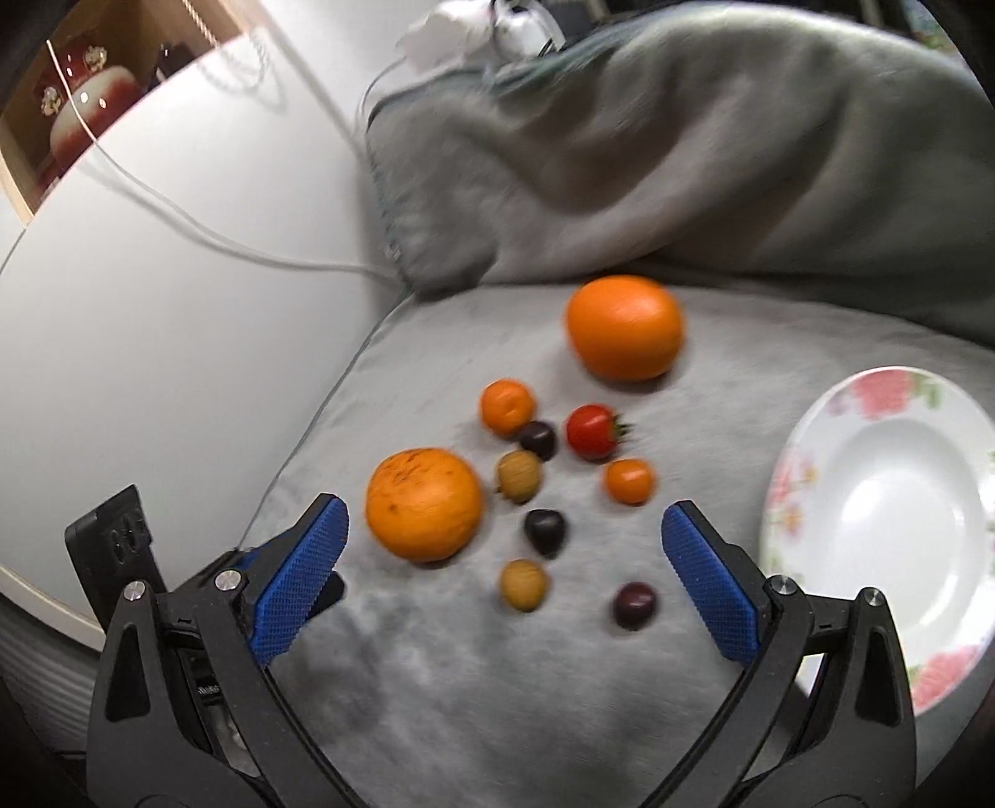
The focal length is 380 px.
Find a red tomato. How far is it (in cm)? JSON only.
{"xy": [591, 431], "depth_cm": 20.7}
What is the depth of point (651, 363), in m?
0.208
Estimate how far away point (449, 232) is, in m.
0.339
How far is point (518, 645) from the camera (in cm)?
16.9
